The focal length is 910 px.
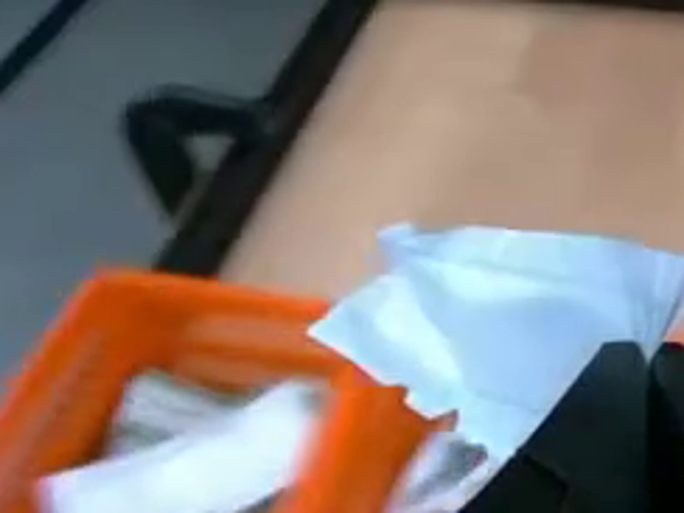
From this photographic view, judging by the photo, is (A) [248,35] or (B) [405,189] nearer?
(B) [405,189]

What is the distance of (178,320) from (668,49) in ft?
0.960

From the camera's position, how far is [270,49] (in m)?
1.999

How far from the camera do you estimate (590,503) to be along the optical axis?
64 mm

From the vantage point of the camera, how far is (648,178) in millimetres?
412

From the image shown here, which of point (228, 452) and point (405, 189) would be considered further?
point (405, 189)

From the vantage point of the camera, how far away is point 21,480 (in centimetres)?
33.9

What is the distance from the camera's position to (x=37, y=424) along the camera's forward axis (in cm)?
34.4

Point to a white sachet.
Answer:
(497, 332)

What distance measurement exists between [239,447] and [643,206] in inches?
8.03

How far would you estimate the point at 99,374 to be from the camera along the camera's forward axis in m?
0.365

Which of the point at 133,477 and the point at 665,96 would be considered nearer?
the point at 133,477

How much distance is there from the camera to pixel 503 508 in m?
0.065

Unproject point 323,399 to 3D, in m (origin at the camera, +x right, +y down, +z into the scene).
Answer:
(-0.005, 0.051, 0.336)

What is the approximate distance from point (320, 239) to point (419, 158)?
0.066 metres

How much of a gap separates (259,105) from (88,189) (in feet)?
4.596

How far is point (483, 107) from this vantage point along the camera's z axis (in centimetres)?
46.9

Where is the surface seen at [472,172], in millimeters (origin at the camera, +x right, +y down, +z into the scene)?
(64, -41, 440)
